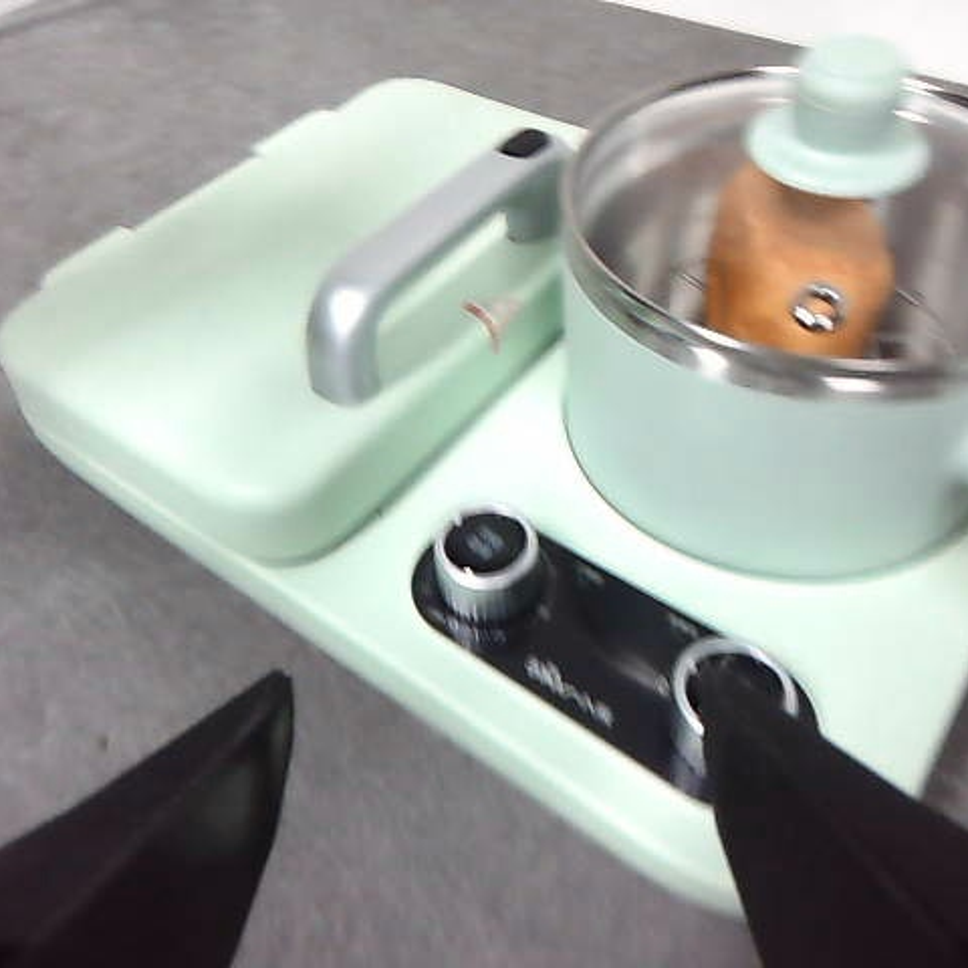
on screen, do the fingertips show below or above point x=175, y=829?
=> above
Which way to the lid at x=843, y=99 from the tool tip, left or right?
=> right
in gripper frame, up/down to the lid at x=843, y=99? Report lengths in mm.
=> up 79
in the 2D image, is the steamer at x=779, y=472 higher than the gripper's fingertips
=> yes
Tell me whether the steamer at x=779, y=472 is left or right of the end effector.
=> right
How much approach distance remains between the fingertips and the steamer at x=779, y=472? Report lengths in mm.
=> 137
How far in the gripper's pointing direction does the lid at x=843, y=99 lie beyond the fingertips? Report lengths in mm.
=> 158
